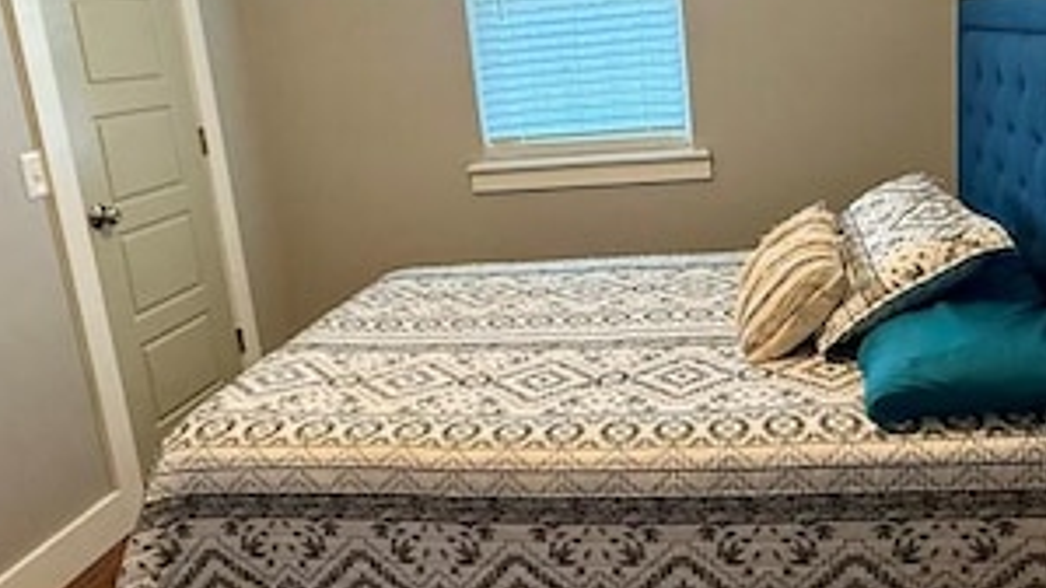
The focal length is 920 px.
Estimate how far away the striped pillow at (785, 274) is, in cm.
206.8
